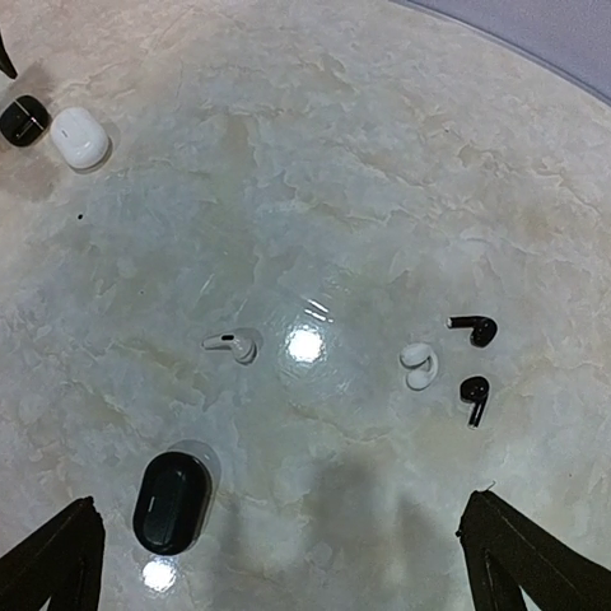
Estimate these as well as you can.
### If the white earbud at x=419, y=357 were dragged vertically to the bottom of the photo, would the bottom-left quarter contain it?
no

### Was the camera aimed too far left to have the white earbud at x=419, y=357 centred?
yes

